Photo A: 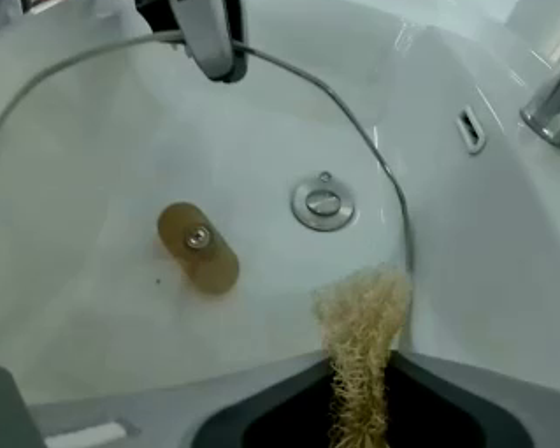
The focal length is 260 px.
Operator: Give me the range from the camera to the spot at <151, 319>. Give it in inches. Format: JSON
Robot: {"result_in": 7.6}
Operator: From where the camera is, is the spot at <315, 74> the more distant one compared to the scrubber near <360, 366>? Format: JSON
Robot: {"result": true}
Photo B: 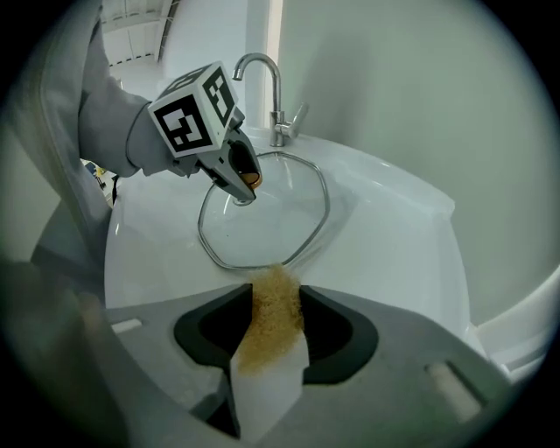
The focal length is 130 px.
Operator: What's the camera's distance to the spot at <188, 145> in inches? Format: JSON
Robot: {"result_in": 4.3}
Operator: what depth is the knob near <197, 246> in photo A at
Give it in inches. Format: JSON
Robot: {"result_in": 7.0}
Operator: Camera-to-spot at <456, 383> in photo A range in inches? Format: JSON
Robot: {"result_in": 2.4}
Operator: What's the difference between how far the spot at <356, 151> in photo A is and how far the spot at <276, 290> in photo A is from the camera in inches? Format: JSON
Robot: {"result_in": 3.7}
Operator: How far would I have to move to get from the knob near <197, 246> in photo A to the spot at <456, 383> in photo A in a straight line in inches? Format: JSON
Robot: {"result_in": 6.3}
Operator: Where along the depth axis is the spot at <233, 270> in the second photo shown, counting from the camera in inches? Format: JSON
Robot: {"result_in": 9.4}
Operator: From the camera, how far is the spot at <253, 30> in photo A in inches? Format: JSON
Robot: {"result_in": 15.6}
